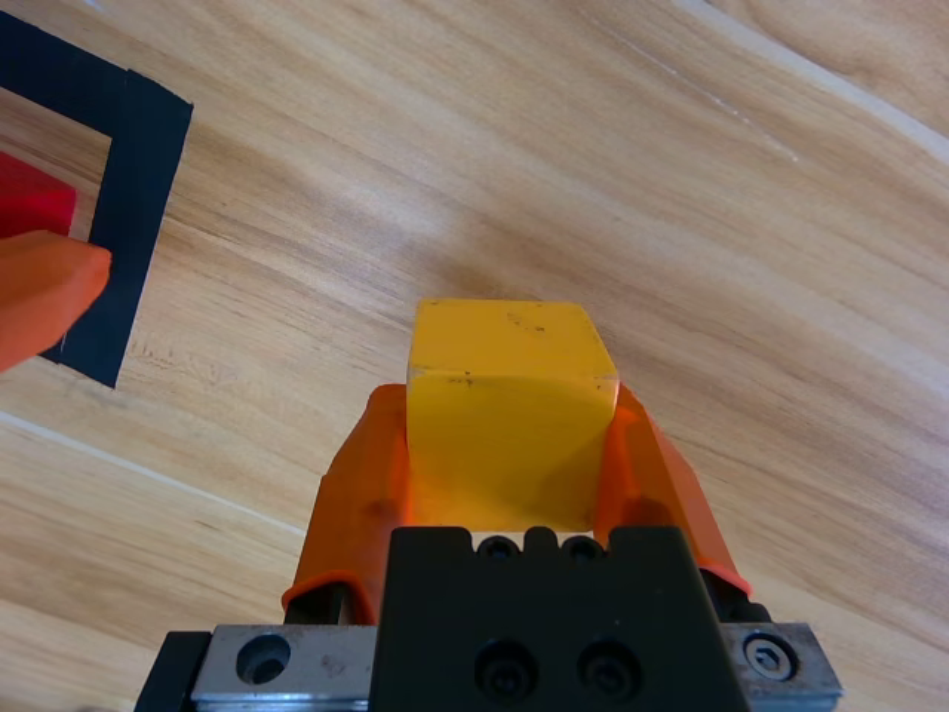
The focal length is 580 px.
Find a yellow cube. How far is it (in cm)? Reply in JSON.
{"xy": [512, 378], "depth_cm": 11.4}
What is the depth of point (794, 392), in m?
0.201
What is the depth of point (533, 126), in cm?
16.9
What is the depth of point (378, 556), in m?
0.095
